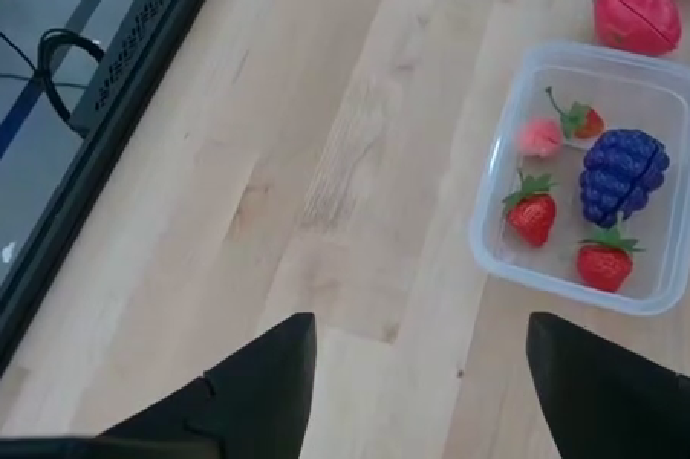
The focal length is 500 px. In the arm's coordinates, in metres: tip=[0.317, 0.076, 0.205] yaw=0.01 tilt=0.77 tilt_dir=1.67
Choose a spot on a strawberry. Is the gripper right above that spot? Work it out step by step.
Strawberry: at (531, 207)
Where the gripper would land: (426, 423)
Error right in the picture ≈ 0.072 m
Error up in the picture ≈ 0.128 m
Picture right, in the arm's axes = (cos(yaw), sin(yaw)) = (cos(0.01), sin(0.01)) = (1.000, 0.010)
Picture up, in the arm's axes = (-sin(yaw), cos(yaw)) = (-0.010, 1.000)
Move = error right * picture right + error up * picture up = 0.072 * (1.000, 0.010) + 0.128 * (-0.010, 1.000) = (0.071, 0.129) m
New position = tip + move = (0.317, 0.076) + (0.071, 0.129) = (0.388, 0.205) m
Length of the move = sqrt(0.071^2 + 0.129^2) = 0.147 m
Lined up (within 0.02 m)? 0.147 >= 0.02, so no
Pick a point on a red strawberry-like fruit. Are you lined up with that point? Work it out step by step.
Red strawberry-like fruit: at (606, 263)
Where the gripper would land: (426, 423)
Error right in the picture ≈ 0.112 m
Error up in the picture ≈ 0.088 m
Picture right, in the arm's axes = (cos(yaw), sin(yaw)) = (cos(0.01), sin(0.01)) = (1.000, 0.010)
Picture up, in the arm's axes = (-sin(yaw), cos(yaw)) = (-0.010, 1.000)
Move = error right * picture right + error up * picture up = 0.112 * (1.000, 0.010) + 0.088 * (-0.010, 1.000) = (0.111, 0.089) m
New position = tip + move = (0.317, 0.076) + (0.111, 0.089) = (0.428, 0.165) m
Length of the move = sqrt(0.111^2 + 0.089^2) = 0.142 m
Lined up (within 0.02 m)? 0.142 >= 0.02, so no
